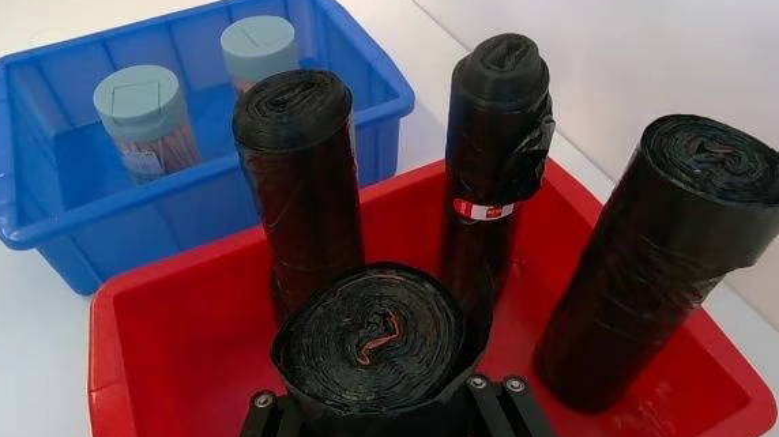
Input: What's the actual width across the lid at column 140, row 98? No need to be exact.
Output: 5 cm
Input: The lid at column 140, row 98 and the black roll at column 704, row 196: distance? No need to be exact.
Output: 29 cm
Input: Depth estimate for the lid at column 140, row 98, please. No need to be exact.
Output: 32 cm
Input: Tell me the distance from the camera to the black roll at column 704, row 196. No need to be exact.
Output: 16 cm
